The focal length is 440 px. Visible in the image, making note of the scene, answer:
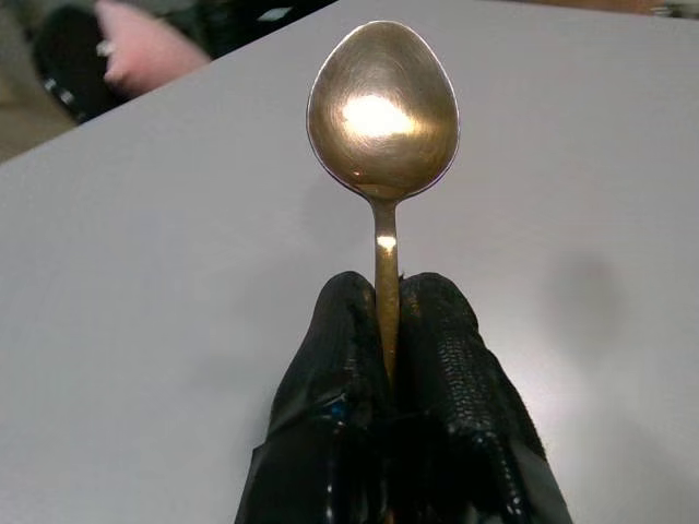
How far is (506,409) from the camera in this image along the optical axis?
61 millimetres

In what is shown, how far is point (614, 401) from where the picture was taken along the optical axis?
0.553ft

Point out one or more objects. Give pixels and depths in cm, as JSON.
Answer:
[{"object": "gold-coloured spoon", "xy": [381, 109], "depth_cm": 11.8}]

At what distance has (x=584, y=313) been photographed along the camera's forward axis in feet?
0.646

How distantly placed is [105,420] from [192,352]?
0.143 feet

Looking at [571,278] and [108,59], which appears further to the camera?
[108,59]

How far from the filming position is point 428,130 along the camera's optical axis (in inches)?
4.68

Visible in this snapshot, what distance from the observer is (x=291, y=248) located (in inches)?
9.77

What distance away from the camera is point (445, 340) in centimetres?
7.0

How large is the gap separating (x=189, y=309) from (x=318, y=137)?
142 millimetres

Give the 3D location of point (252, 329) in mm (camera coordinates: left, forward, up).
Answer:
(48, 212, -35)

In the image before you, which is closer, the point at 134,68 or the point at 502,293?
the point at 502,293

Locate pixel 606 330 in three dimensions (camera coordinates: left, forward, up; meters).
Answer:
(-0.108, 0.190, -0.031)

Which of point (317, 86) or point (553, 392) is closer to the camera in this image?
point (317, 86)

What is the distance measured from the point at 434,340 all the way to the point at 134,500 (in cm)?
15.2

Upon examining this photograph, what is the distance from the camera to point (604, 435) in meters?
0.160

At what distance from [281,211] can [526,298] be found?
148 mm

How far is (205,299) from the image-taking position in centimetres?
22.8
